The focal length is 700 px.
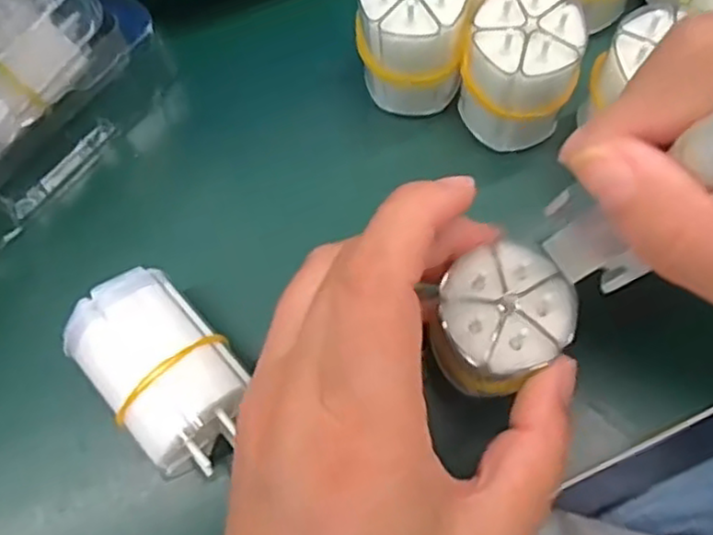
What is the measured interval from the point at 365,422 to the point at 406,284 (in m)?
0.03

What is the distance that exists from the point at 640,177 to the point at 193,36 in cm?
23.6

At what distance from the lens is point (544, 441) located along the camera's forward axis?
18.8 cm

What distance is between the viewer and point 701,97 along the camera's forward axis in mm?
149

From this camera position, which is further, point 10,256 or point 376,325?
point 10,256

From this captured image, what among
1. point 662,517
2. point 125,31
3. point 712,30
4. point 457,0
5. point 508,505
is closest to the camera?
point 712,30

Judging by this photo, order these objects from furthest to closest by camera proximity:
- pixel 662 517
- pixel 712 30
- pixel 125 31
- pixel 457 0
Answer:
1. pixel 662 517
2. pixel 125 31
3. pixel 457 0
4. pixel 712 30

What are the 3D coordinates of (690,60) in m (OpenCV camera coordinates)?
(0.077, -0.047, 0.152)

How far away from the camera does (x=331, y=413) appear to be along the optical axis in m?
0.17

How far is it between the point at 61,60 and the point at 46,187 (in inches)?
1.94

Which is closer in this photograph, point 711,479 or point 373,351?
point 373,351

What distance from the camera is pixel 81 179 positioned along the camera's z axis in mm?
285

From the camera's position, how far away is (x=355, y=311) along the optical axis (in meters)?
0.17

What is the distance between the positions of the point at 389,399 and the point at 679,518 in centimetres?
28.1

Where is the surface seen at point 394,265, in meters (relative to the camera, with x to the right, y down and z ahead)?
(0.010, -0.001, 0.168)

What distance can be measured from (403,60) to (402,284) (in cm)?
10.4

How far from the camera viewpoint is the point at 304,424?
0.563ft

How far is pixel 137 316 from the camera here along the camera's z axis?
0.754ft

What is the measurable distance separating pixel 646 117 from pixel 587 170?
0.02 m

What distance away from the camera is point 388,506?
0.16 m

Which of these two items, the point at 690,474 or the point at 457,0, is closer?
the point at 457,0

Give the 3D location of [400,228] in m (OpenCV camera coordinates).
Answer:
(0.012, -0.010, 0.171)

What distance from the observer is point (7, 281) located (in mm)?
280
